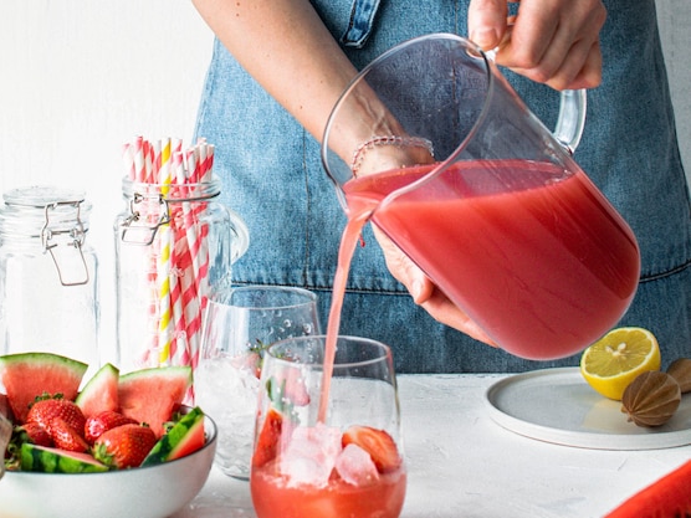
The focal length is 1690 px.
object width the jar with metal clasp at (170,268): 0.1 meters
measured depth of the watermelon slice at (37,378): 1.2 meters
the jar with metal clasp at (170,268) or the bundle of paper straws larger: the bundle of paper straws
